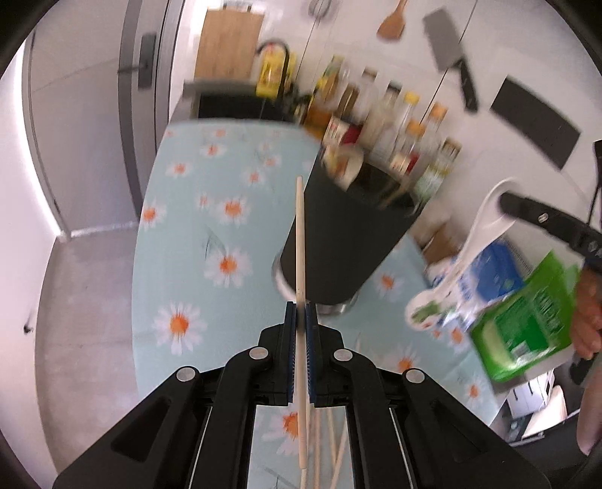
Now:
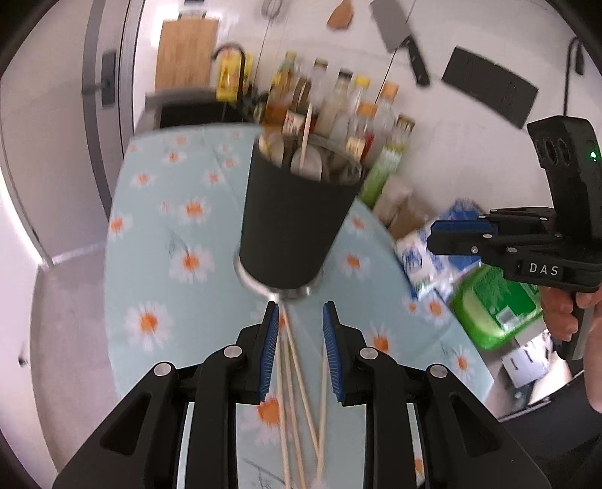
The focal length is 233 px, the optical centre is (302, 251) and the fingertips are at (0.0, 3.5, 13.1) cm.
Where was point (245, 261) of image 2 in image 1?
[286, 270]
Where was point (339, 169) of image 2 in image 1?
[389, 190]
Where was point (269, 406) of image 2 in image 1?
[295, 417]
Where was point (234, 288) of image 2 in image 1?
[270, 297]
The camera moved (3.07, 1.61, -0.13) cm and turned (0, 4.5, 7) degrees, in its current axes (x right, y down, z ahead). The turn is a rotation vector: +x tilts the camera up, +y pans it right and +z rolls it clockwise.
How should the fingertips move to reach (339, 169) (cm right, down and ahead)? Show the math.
Match in image 1: (389, 190)
Lens distortion: too large to triangulate
Estimated depth ~ 23.5 cm
Right of the camera ~ 3.9 cm
Down from the camera ~ -8.8 cm
From the fingertips = (right, down, depth) - fingertips = (3.9, -8.8, 23.5) - (0.0, 3.5, 13.1) = (3.9, -12.3, 10.4) cm
Between the fingers? no
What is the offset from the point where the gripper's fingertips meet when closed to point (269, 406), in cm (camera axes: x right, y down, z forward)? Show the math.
Match in image 1: (295, 417)
Lens distortion: too large to triangulate
Estimated depth ~ 18.8 cm
Right of the camera ~ -3.2 cm
Down from the camera ~ 15.0 cm
From the fingertips = (right, down, depth) - fingertips = (-3.2, 15.0, 18.8) - (0.0, 3.5, 13.1) = (-3.2, 11.5, 5.7) cm
Between the fingers? no
